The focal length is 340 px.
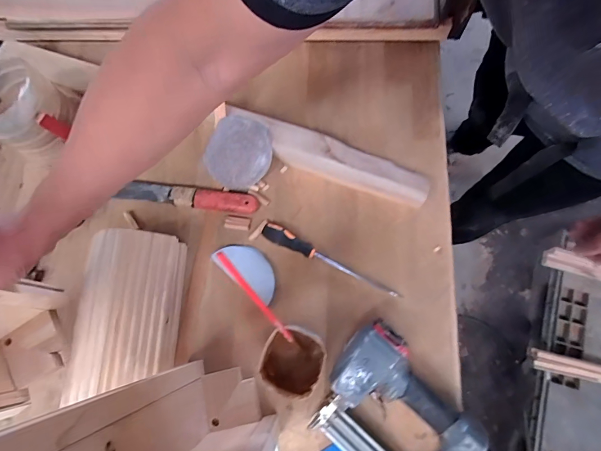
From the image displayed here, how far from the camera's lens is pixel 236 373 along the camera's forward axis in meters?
0.490

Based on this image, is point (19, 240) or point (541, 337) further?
point (541, 337)

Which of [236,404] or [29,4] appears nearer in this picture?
[236,404]

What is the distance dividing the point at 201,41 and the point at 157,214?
36.9cm

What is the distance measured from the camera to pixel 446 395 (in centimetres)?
45.5

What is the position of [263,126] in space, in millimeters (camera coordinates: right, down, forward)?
(-59, -160, 543)

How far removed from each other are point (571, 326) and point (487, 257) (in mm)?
314

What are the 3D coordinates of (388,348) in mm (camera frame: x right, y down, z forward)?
(111, 155, 425)

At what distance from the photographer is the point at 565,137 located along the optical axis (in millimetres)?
484

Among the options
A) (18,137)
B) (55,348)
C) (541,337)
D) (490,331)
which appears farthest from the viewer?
(490,331)

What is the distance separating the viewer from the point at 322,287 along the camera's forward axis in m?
0.510

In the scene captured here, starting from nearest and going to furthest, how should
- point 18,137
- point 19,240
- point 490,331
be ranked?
point 19,240, point 18,137, point 490,331

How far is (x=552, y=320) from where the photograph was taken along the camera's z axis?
1.054m

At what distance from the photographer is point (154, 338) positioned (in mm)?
454

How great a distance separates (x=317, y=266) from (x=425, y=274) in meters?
0.162

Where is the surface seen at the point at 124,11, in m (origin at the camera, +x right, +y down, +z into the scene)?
(-0.291, -0.354, 0.556)

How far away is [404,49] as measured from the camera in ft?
1.984

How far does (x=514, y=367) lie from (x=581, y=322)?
25.9cm

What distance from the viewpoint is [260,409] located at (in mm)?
466

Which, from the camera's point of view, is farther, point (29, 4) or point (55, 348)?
point (29, 4)

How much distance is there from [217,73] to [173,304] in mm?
335

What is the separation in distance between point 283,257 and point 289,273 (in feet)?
0.094

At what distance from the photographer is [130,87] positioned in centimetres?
26.1
